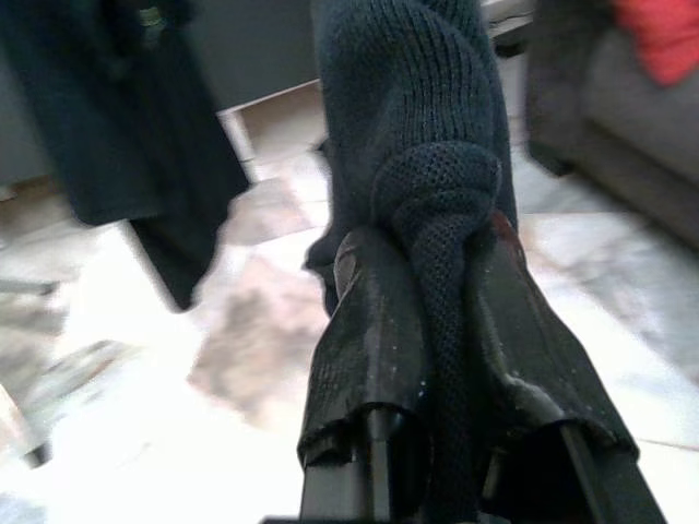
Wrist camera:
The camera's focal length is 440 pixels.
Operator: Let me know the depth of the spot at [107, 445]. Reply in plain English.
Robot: Approximately 0.817 m.
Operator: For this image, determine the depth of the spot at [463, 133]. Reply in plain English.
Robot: The depth is 0.076 m.
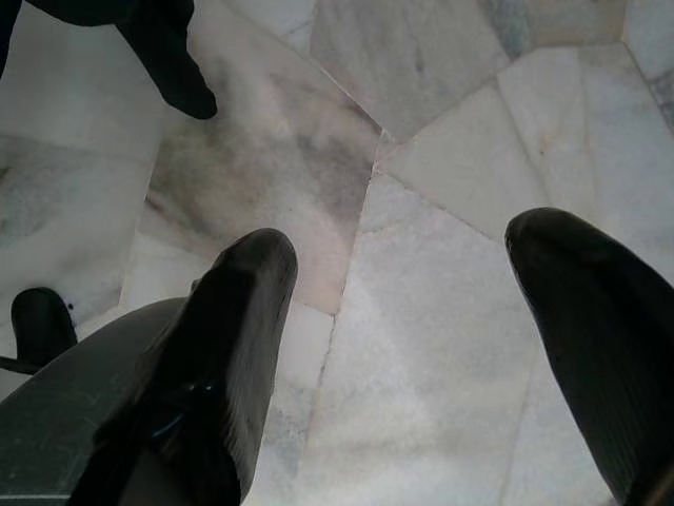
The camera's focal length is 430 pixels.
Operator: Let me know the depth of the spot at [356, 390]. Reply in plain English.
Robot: Approximately 0.643 m.
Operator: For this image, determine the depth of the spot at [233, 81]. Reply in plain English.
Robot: The depth is 0.632 m.
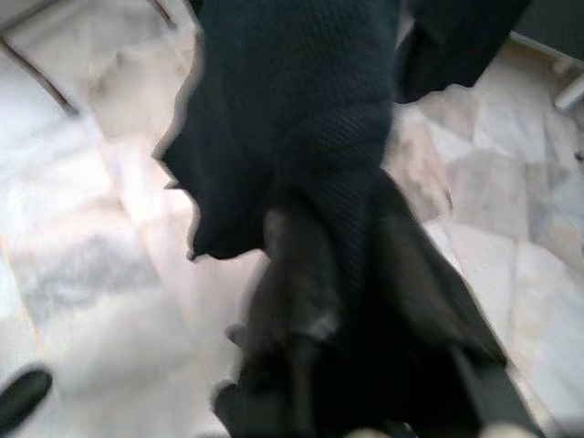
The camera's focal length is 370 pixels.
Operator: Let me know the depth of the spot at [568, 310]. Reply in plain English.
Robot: Approximately 0.971 m.
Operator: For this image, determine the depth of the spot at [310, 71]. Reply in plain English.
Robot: The depth is 0.066 m.
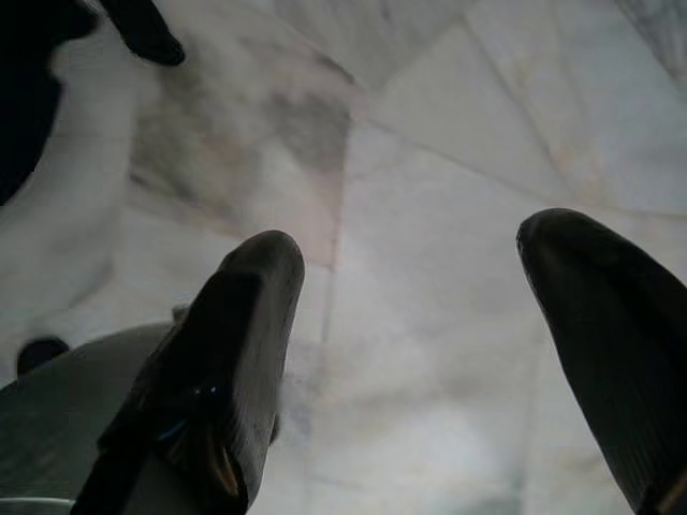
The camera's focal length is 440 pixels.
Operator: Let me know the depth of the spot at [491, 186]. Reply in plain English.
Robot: Approximately 0.679 m.
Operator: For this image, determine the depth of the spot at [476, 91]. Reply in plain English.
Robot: The depth is 0.691 m.
